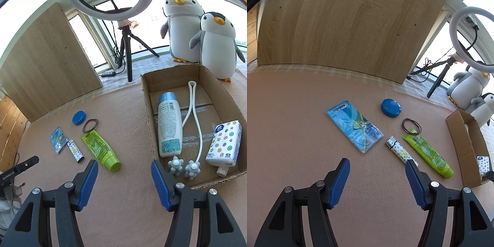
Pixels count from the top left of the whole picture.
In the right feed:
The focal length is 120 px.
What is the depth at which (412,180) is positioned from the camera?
89 millimetres

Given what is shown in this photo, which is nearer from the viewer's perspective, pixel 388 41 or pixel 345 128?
pixel 345 128

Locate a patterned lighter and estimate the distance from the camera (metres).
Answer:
(400, 150), 0.214 metres

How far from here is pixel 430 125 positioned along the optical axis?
0.302m

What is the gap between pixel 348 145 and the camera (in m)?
0.199

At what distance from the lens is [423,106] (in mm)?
344

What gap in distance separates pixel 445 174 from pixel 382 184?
151 millimetres

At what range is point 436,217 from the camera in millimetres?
39

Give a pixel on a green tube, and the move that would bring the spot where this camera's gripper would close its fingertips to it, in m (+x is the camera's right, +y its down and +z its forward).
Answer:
(428,154), offset (0.120, 0.025, 0.102)

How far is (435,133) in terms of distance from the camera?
0.292m

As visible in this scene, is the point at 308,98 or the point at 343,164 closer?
the point at 343,164

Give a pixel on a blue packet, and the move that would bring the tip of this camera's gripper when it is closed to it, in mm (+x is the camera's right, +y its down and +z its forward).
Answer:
(354,125), offset (-38, -38, 89)

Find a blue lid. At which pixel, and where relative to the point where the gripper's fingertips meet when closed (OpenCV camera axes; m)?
[390, 107], offset (0.040, -0.078, 0.140)

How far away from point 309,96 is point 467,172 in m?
0.448

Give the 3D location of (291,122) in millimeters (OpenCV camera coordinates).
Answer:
(-150, -4, 186)

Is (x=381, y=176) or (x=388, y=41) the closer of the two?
(x=381, y=176)

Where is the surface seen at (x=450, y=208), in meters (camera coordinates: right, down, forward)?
(0.190, 0.203, 0.174)

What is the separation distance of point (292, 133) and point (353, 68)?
9.79 inches

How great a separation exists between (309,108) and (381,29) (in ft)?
0.884

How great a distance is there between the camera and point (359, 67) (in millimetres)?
321

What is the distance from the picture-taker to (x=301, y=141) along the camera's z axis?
176 millimetres
